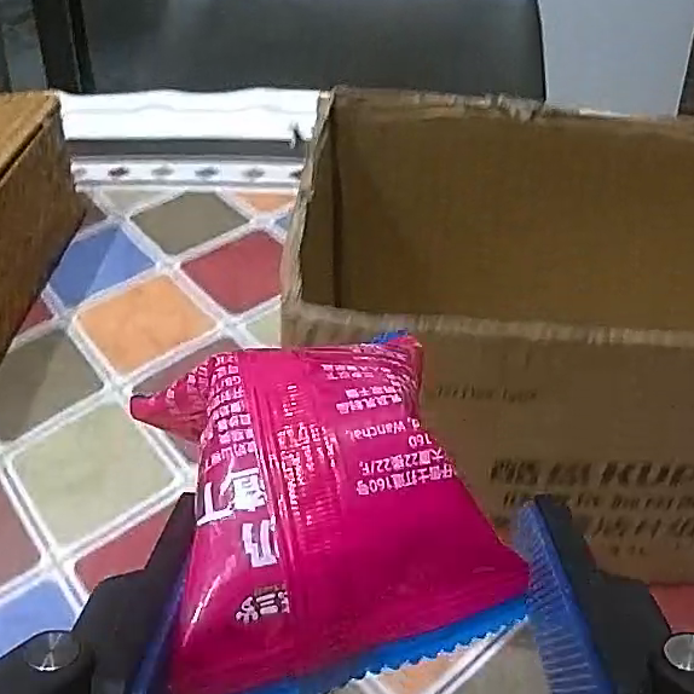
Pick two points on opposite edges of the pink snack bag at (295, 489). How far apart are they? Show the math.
True size ≈ 4.9 cm
Opposite edges: (245, 350), (363, 676)
Size in the image = √((363 − 245)² + (676 − 350)²) = 347 px
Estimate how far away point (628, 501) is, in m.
0.246
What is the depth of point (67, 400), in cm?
37.5
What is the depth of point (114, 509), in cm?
32.6
